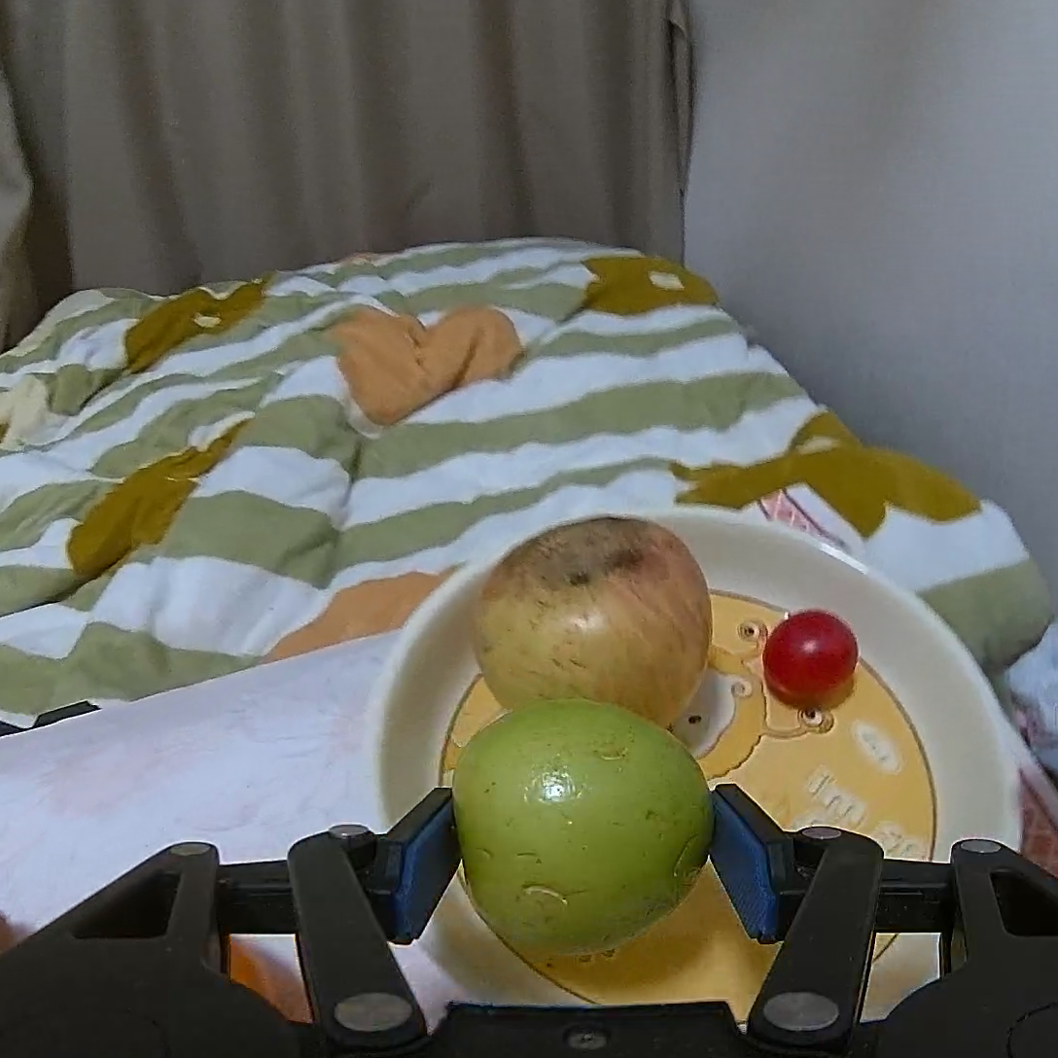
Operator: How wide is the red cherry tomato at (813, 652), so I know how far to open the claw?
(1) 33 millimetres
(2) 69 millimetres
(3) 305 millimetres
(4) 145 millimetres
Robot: 1
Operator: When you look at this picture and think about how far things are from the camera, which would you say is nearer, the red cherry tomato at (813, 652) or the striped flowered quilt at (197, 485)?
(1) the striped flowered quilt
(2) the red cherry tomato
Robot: 2
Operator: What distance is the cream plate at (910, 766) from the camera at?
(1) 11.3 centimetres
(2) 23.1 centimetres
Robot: 2
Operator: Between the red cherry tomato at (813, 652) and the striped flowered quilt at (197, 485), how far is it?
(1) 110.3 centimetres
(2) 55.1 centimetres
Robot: 2
